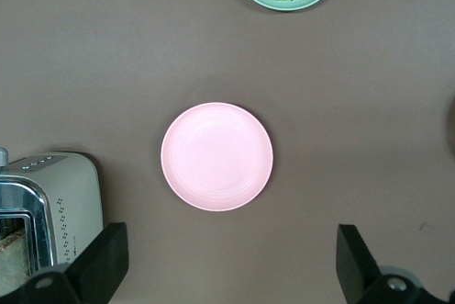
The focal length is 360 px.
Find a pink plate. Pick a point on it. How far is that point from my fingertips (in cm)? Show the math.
Where the fingertips would meet: at (231, 245), depth: about 16.4 cm
Pink plate: at (216, 156), depth: about 65.5 cm
Forward = object depth - fingertip depth = 65.5 - 16.4 = 49.1 cm
Right of the fingertips: about -5.8 cm
Down from the fingertips: about 2.1 cm
Distance = sqrt(forward^2 + right^2 + down^2) = sqrt(49.1^2 + (-5.8)^2 + 2.1^2) = 49.5 cm
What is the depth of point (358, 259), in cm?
12.1
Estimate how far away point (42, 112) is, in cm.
64.7
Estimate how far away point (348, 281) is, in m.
0.13
